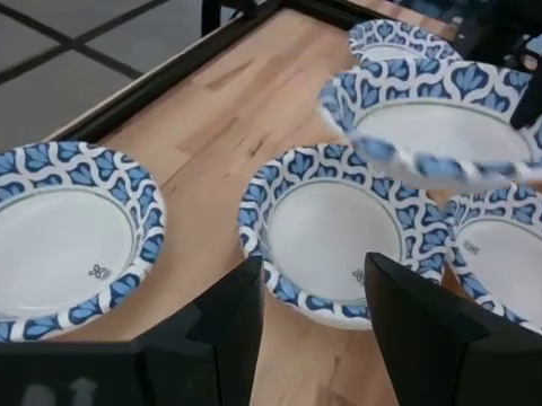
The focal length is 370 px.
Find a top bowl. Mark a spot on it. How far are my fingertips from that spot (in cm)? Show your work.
Where the fingertips would meet: at (312, 271), depth ≈ 11.0 cm
Top bowl: at (384, 40), depth ≈ 62.3 cm
Ahead = object depth − fingertip depth = 62.3 − 11.0 = 51.3 cm
Right of the fingertips ≈ 17.1 cm
Down from the fingertips ≈ -30.6 cm
Total distance = √(ahead² + right² + down²) = √(51.3² + 17.1² + (-30.6)²) = 62.1 cm
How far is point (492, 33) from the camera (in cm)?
55.8
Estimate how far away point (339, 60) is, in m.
0.58
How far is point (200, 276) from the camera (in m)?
0.32
